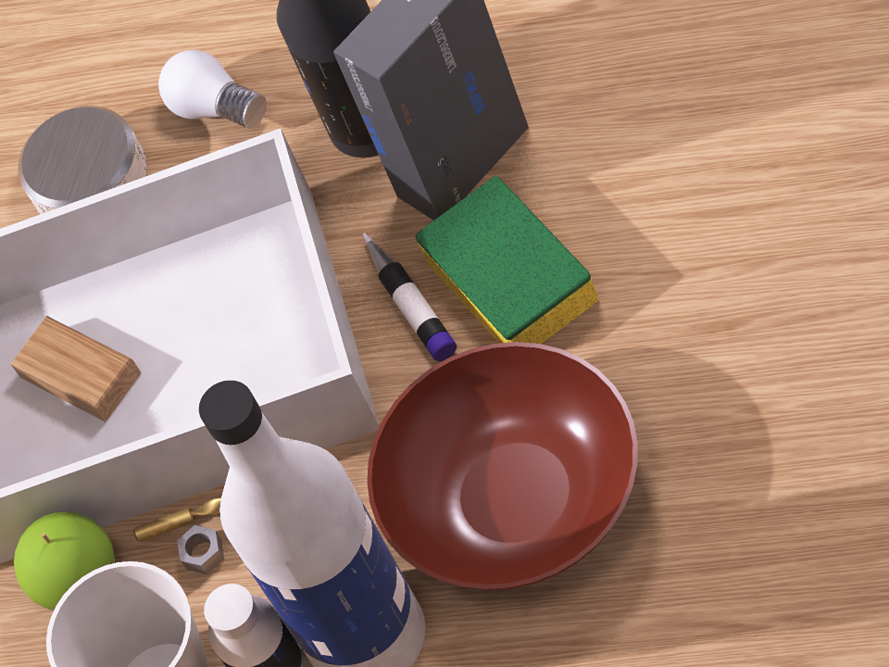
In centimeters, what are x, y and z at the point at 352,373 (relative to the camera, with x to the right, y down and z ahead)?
(-5.7, 2.5, 172.3)

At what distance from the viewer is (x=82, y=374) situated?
1826mm

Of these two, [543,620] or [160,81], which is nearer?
[543,620]

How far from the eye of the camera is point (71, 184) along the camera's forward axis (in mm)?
1894

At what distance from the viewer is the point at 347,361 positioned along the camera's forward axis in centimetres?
172.5

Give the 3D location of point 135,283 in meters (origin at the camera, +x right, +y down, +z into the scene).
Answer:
(-0.210, -0.034, 1.880)

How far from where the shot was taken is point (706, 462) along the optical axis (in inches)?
67.66

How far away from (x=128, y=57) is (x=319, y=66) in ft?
0.770

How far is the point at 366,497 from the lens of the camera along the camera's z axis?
176.0 cm

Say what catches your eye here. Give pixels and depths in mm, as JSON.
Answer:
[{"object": "box", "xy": [432, 96], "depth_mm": 1764}, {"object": "nut", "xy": [196, 539], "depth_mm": 1765}]

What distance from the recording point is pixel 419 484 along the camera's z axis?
174.1 cm

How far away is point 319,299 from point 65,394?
0.588 feet

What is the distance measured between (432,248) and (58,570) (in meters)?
0.319

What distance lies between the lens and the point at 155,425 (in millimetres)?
1820

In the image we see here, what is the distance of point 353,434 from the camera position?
1.780 m

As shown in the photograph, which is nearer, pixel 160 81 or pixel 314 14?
pixel 314 14

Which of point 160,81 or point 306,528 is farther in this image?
point 160,81

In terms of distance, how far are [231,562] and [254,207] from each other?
0.262 meters
